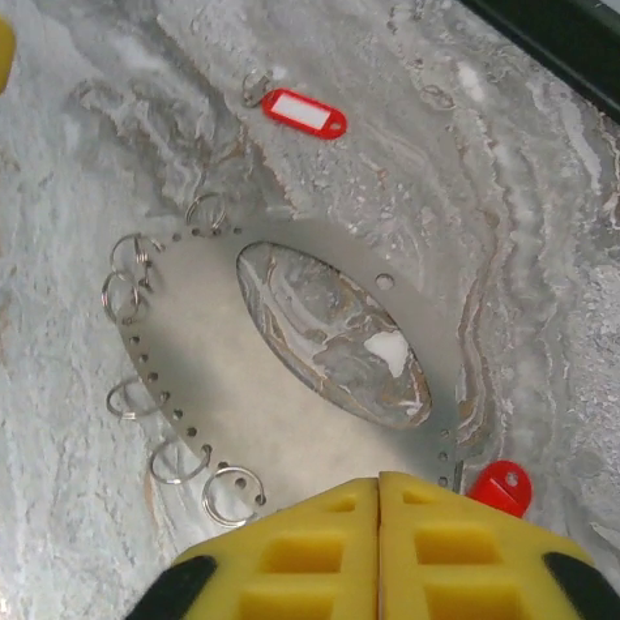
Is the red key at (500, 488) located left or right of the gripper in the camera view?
right
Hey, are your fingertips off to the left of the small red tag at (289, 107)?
no
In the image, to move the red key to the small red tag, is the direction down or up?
up
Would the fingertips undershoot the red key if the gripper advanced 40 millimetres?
yes
